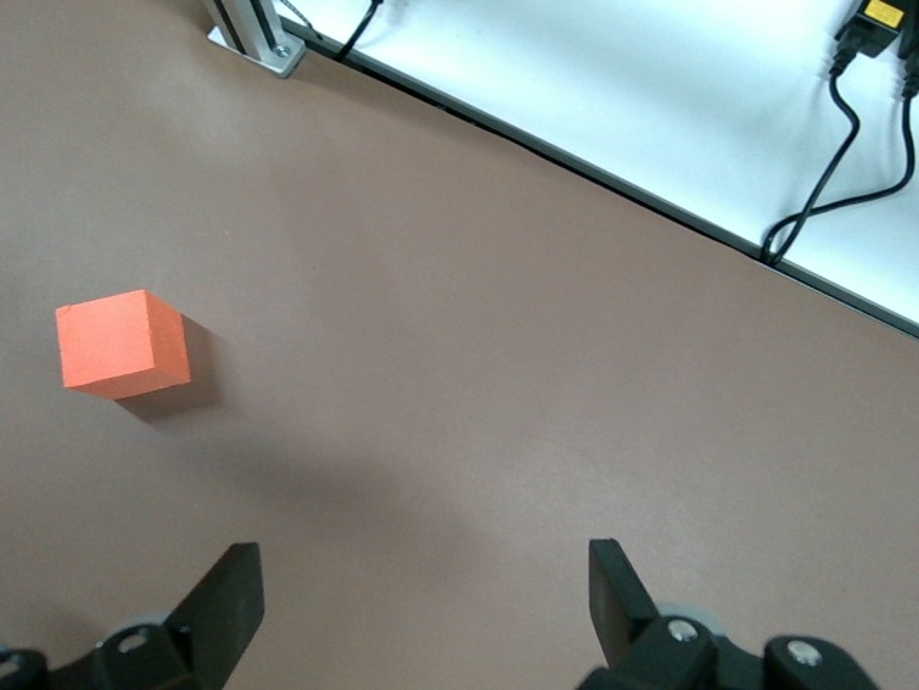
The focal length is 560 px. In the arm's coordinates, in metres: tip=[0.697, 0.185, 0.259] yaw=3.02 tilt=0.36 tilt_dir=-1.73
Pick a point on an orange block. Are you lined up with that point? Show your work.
Orange block: at (122, 341)
Going straight down, the gripper lands at: (442, 511)
Gap right in the image: about -0.221 m
Gap up in the image: about 0.118 m
Image right, in the arm's axes = (cos(yaw), sin(yaw)) = (cos(3.02), sin(3.02)) = (-0.993, 0.121)
Image up, in the arm's axes = (-sin(yaw), cos(yaw)) = (-0.121, -0.993)
Move = gap right * image right + gap up * image up = -0.221 * (-0.993, 0.121) + 0.118 * (-0.121, -0.993) = (0.205, -0.144) m
Target = tip + move = (0.697, 0.185) + (0.205, -0.144) = (0.902, 0.041) m
Length of the move = sqrt(0.205^2 + (-0.144)^2) = 0.251 m
Lined up (within 0.02 m)? 0.251 >= 0.02, so no
